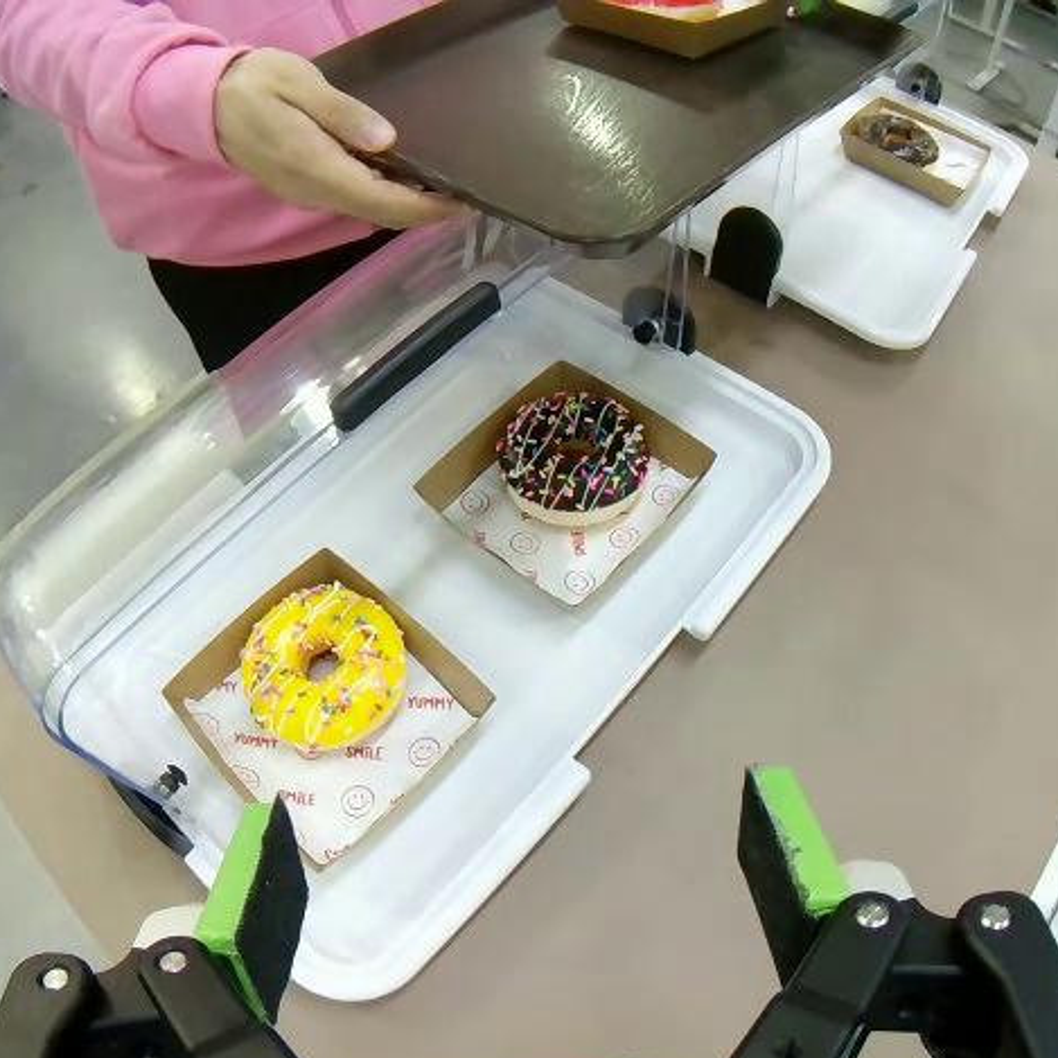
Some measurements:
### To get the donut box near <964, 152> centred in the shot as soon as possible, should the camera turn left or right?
right

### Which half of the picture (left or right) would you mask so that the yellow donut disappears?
left

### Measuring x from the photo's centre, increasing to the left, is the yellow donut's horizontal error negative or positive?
positive

